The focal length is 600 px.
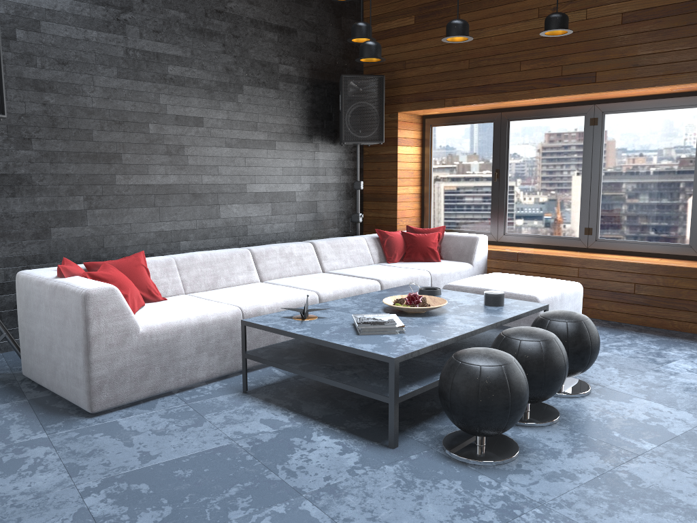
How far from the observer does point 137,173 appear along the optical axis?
496 centimetres

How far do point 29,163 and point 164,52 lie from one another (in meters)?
1.46

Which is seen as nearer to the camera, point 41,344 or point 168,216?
point 41,344

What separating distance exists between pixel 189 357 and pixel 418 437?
1437 millimetres

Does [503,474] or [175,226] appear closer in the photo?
[503,474]

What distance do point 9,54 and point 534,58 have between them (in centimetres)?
427

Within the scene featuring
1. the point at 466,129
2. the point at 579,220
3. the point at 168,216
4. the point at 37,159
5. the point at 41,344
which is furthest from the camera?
the point at 466,129

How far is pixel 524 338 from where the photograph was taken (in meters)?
3.01

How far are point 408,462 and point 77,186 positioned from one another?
3377 millimetres

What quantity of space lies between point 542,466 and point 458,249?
348cm

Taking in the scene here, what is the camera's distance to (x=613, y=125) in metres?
5.54

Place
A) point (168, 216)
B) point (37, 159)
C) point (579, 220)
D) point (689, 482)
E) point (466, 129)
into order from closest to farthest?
point (689, 482), point (37, 159), point (168, 216), point (579, 220), point (466, 129)

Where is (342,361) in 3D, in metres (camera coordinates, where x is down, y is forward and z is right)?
(0.55, 3.31, -0.04)

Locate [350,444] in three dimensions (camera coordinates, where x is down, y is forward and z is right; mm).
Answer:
(859, 2819, 11)

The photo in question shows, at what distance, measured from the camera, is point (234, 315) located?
3.74 metres

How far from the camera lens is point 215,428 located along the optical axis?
3009 mm

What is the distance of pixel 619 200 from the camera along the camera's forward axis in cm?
557

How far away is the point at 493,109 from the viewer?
20.7 ft

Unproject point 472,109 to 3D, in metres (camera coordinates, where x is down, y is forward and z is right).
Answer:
(-1.58, 6.32, 1.30)

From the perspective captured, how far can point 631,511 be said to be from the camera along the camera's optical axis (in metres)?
2.25

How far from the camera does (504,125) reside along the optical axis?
20.5ft

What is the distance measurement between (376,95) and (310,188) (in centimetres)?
118

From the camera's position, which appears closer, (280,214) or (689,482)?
(689,482)
